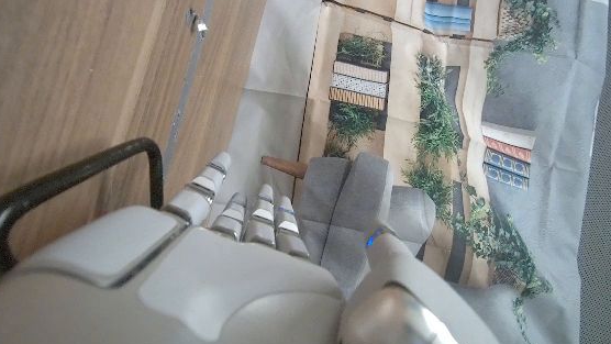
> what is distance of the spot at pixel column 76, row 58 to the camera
0.124m
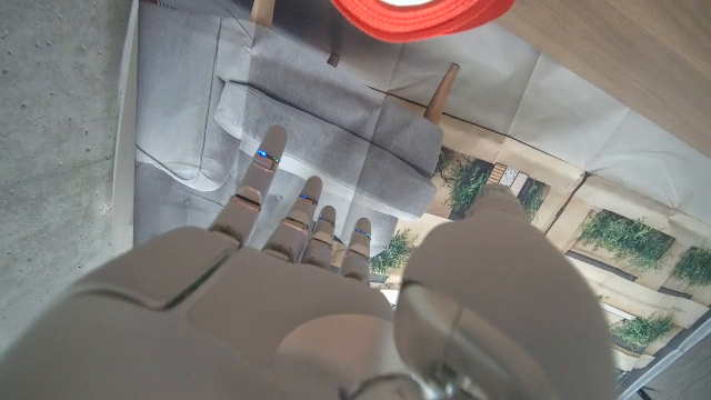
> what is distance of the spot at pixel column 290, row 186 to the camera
0.512m
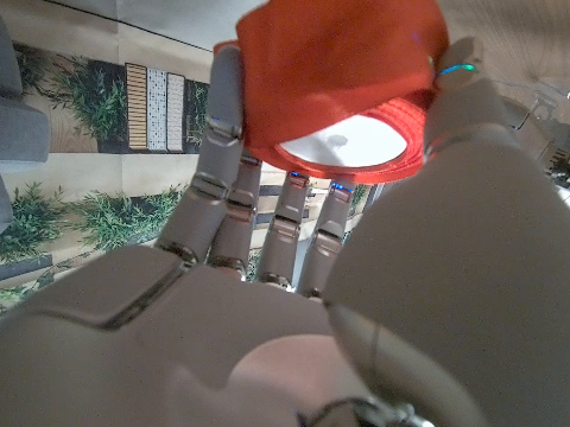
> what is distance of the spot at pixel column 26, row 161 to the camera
0.402m
